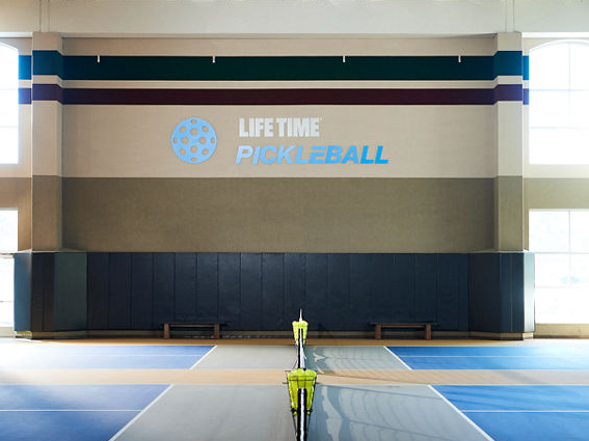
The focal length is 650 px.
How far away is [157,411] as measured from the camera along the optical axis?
25.2ft

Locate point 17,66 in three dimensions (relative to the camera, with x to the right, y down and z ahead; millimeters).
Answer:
(-7025, -3878, 16897)

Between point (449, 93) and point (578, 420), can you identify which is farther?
point (449, 93)

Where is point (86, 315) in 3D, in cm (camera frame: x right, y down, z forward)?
(-522, 241, 1639)

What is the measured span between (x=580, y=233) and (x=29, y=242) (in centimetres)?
1392

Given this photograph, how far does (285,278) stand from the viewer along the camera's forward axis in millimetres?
16400

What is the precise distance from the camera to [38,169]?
16275 mm

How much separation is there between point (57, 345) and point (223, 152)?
6093 mm

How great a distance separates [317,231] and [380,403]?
28.4ft

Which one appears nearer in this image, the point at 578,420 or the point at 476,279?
the point at 578,420

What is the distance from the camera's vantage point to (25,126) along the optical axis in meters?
16.6

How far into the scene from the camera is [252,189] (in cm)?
1659

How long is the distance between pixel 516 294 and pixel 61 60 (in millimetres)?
12711

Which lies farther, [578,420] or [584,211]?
[584,211]

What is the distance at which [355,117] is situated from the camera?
1667 cm

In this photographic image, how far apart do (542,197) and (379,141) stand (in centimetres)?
436

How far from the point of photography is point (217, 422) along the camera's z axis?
7.09 m

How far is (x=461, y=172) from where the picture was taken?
16586 mm

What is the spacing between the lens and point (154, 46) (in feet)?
55.1

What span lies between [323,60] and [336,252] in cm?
485

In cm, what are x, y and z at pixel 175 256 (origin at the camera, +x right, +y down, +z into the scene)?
(-301, 93, 1650)
